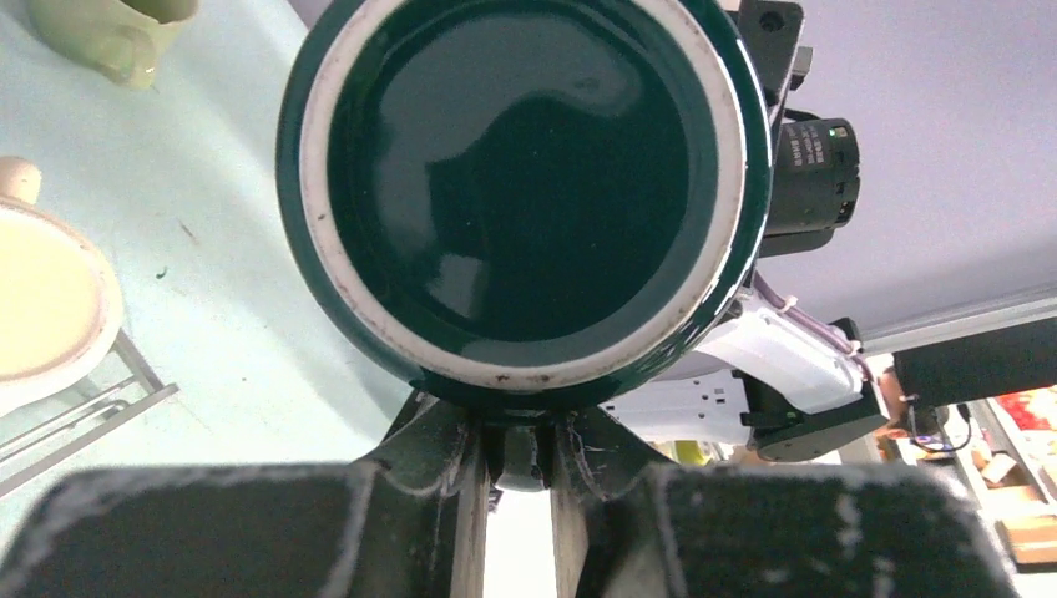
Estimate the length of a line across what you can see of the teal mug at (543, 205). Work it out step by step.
Real size ≈ 7.5 cm
Edges: (281, 205), (767, 205)
Size in the image = 767 − 281 = 486 px
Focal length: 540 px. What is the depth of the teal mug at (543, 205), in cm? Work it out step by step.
Distance = focal length × real size ÷ size in the image = 540 × 7.5 ÷ 486 = 8.3 cm
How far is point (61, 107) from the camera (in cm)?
40.1
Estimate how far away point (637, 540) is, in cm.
4.0
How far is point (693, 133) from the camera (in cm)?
7.9
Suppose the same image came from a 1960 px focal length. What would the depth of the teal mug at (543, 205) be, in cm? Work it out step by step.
Distance = focal length × real size ÷ size in the image = 1960 × 7.5 ÷ 486 = 30.2 cm
